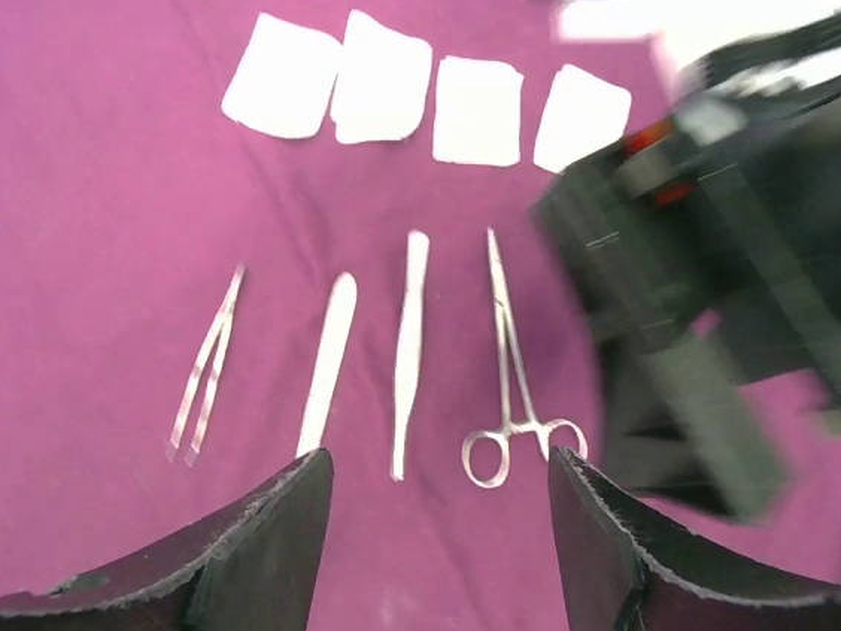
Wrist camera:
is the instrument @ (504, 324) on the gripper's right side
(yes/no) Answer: Yes.
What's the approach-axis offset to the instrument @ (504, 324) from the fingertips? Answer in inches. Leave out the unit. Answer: 5.8
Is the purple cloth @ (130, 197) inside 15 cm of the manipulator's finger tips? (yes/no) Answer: No.
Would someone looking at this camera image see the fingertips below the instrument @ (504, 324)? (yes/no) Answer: Yes.
